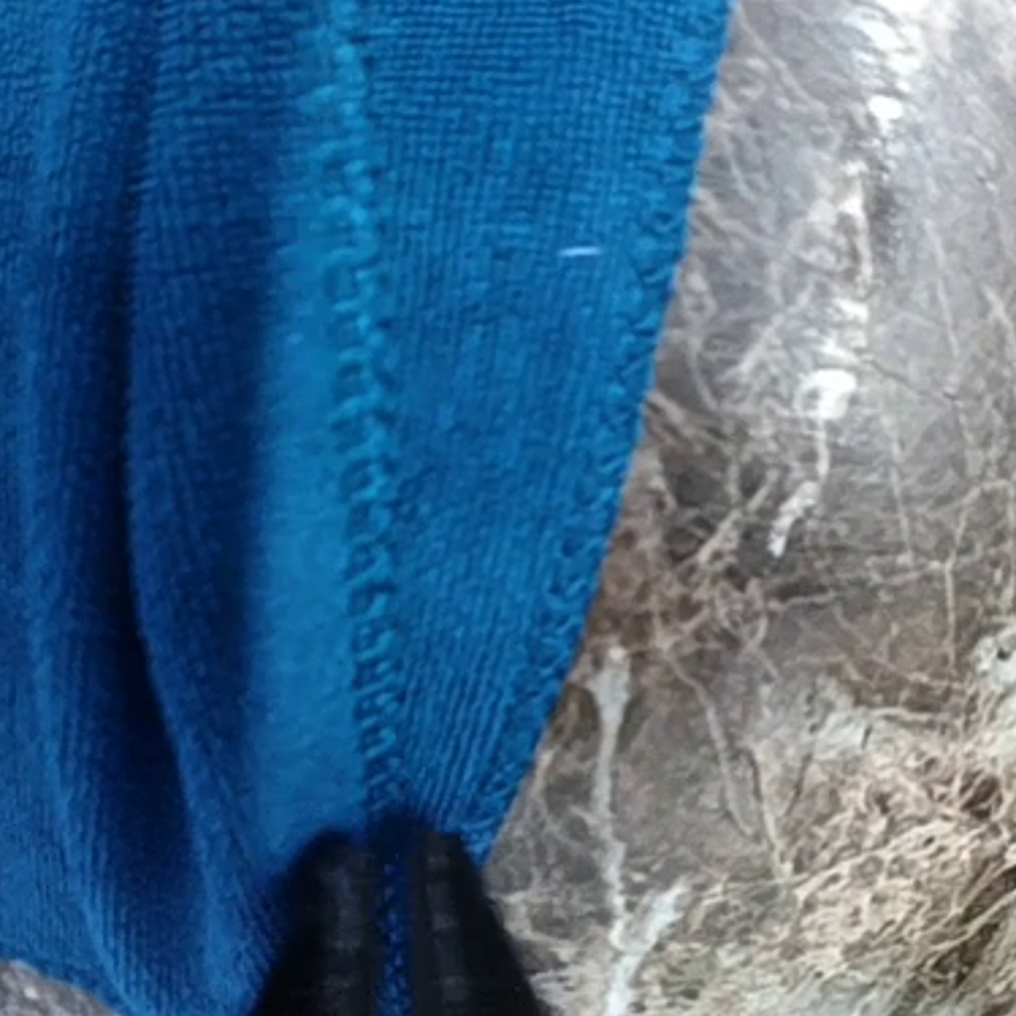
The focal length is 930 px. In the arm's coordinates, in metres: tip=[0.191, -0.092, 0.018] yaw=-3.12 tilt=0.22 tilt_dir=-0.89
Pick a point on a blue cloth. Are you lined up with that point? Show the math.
Blue cloth: pixel (128, 153)
Where the gripper would land: (401, 835)
Error right in the picture ≈ -0.022 m
Error up in the picture ≈ 0.076 m
Picture right, in the arm's axes = (cos(yaw), sin(yaw)) = (cos(-3.12), sin(-3.12)) = (-1.000, -0.022)
Picture up, in the arm's axes = (-sin(yaw), cos(yaw)) = (0.022, -1.000)
Move = error right × picture right + error up × picture up = -0.022 × (-1.000, -0.022) + 0.076 × (0.022, -1.000) = (0.024, -0.076) m
Target = tip + move = (0.191, -0.092) + (0.024, -0.076) = (0.215, -0.168) m
Distance to move = √(0.024² + (-0.076)²) = 0.080 m
Lined up (within 0.02 m)? 0.080 ≥ 0.02, so no
